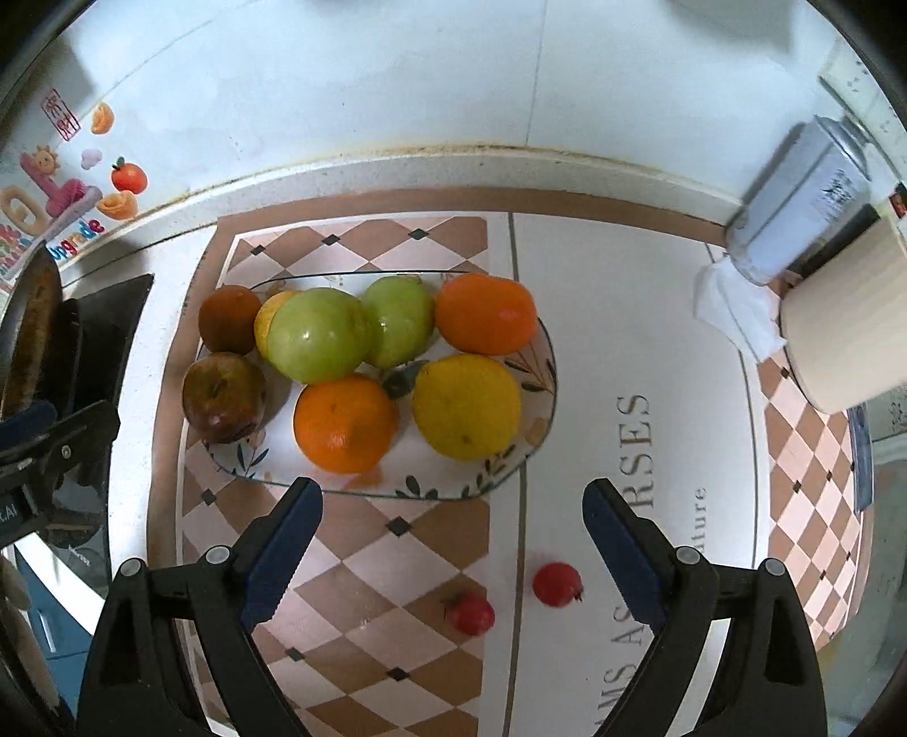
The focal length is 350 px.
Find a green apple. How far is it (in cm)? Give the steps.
Position in the image: (398, 305)
Opposite edges: (394, 275), (402, 362)
Size in the image = √((402 − 394)² + (362 − 275)²) = 87 px
True size ≈ 5.5 cm
Distance from the camera = focal length × true size / size in the image = 350 × 5.5 / 87 = 22.1 cm
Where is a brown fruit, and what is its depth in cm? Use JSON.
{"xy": [221, 387], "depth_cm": 18.9}
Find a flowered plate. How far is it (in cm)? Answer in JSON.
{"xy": [411, 471], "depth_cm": 21.8}
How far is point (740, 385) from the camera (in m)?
0.241
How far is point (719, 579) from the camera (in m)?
0.055
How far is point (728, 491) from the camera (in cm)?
21.6
